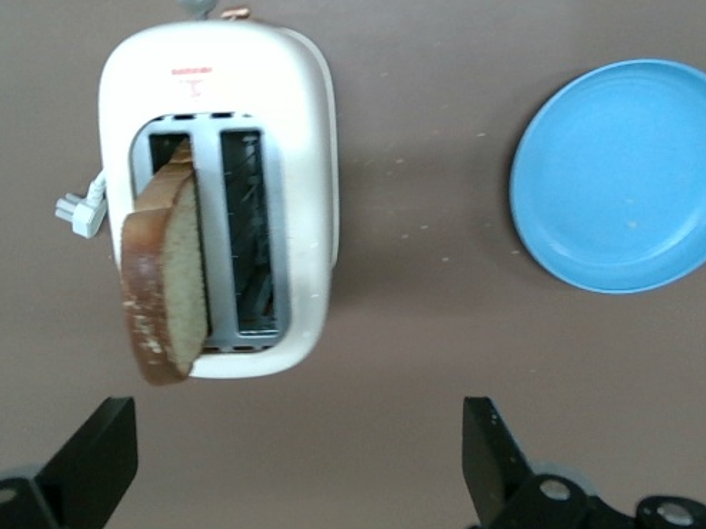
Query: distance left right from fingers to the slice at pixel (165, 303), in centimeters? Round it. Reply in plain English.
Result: The side offset from the fingertips to the slice at pixel (165, 303) works out to 7 centimeters to the left.
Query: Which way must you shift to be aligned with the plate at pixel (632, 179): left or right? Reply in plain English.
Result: To bring the tool in line with the plate at pixel (632, 179), nudge it right.
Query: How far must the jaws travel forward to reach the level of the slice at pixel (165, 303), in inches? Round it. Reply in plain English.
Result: The gripper's remaining advance to be level with the slice at pixel (165, 303) is 4 inches.
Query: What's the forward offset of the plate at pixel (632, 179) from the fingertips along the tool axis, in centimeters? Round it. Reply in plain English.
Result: The along-axis distance from the fingertips to the plate at pixel (632, 179) works out to 31 centimeters.
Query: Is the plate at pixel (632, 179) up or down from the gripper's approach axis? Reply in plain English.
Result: For pointing at the plate at pixel (632, 179), the required vertical shift in the gripper frame is up.
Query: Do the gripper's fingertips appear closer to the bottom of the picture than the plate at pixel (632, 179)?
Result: Yes.
